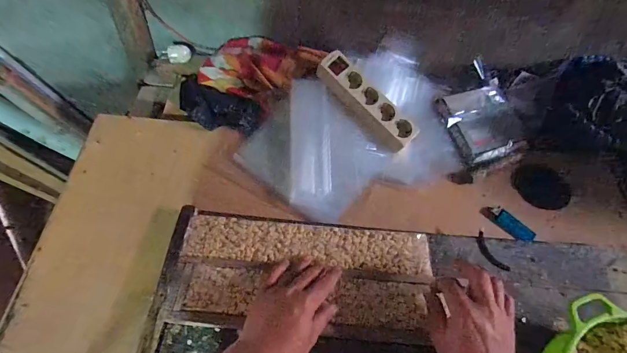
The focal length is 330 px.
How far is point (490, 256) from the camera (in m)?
0.531
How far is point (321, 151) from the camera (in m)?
0.597
